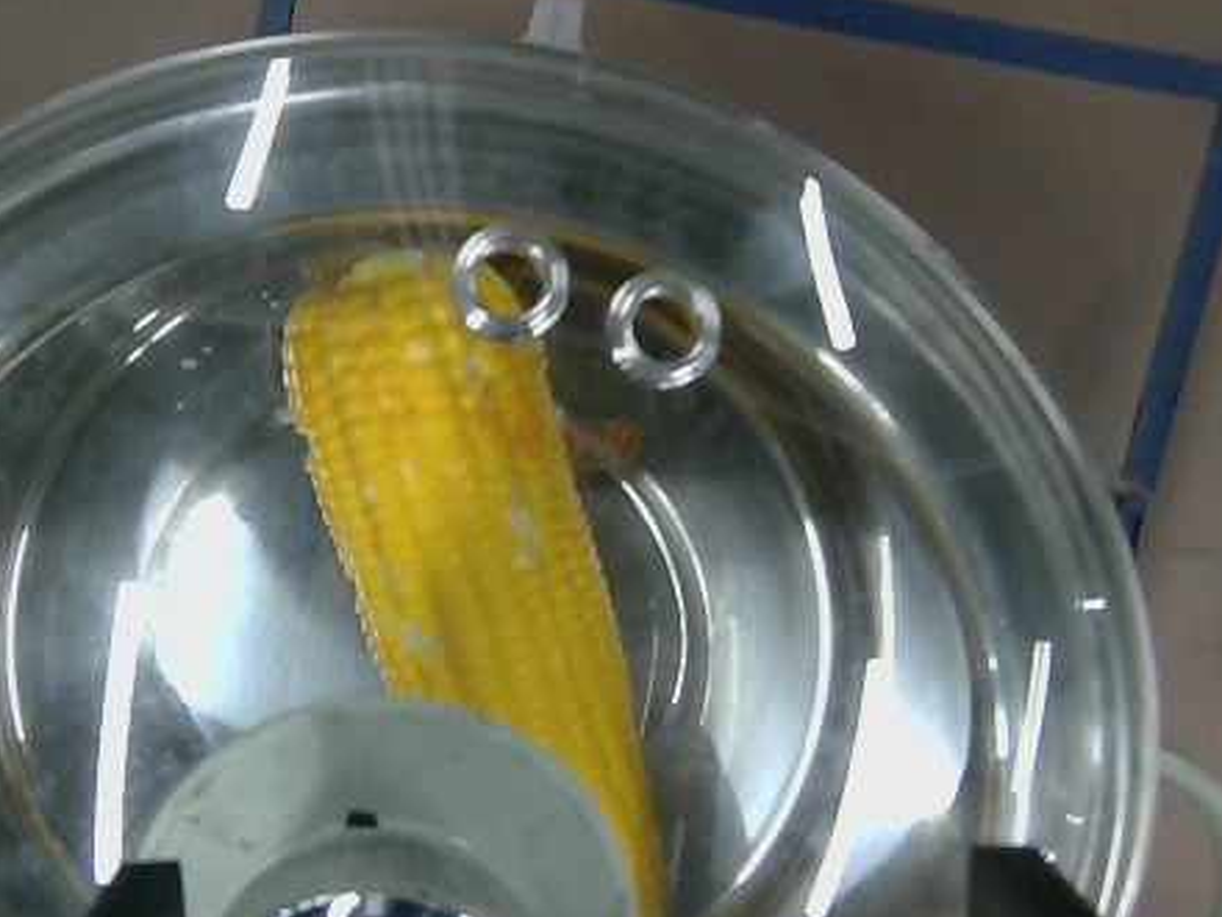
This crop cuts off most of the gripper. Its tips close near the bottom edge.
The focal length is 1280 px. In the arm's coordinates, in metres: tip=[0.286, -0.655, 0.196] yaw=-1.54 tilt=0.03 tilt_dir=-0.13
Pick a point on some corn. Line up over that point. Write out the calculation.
Corn: at (440, 462)
Spot straight below the gripper: (561, 836)
Offset right in the picture ≈ -0.018 m
Offset up in the picture ≈ 0.045 m
Picture right, in the arm's axes = (cos(yaw), sin(yaw)) = (cos(-1.54), sin(-1.54)) = (0.031, -1.000)
Picture up, in the arm's axes = (-sin(yaw), cos(yaw)) = (1.000, 0.031)
Move = offset right × picture right + offset up × picture up = -0.018 × (0.031, -1.000) + 0.045 × (1.000, 0.031) = (0.044, 0.019) m
New position = tip + move = (0.286, -0.655) + (0.044, 0.019) = (0.330, -0.636) m
Length of the move = √(0.044² + 0.019²) = 0.048 m
Lined up before moving (within 0.02 m)? 0.048 ≥ 0.02, so no
